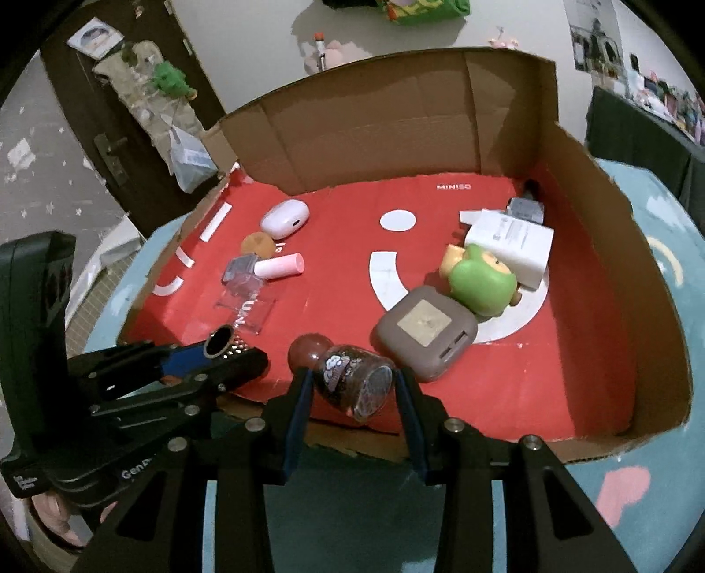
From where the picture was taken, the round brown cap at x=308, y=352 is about 0.13 meters away.
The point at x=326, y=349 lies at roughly 0.12 meters from the camera.
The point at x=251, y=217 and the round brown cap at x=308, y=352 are 0.22 meters apart.
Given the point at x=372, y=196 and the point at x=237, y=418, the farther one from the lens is the point at x=372, y=196.
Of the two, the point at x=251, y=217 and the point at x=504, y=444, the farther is the point at x=251, y=217.
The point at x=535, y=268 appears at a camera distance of 0.14 meters.
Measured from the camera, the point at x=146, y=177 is 0.78 meters away.
